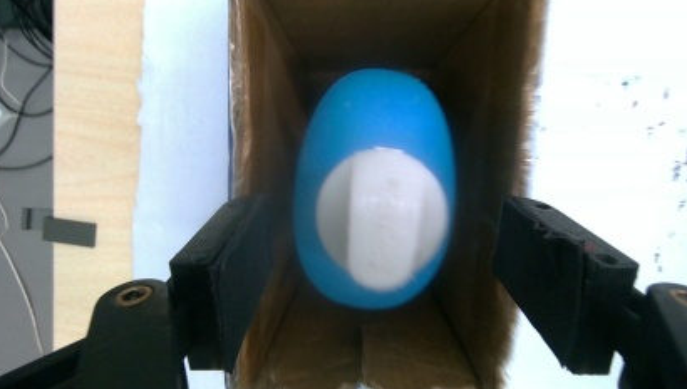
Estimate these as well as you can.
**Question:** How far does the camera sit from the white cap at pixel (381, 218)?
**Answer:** 9.0 cm

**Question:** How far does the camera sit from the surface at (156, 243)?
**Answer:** 30.1 cm

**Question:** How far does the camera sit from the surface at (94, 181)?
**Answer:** 31.0 cm

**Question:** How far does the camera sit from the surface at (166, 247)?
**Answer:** 30.0 cm

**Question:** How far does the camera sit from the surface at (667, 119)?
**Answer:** 27.3 cm

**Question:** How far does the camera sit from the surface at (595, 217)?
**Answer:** 28.0 cm

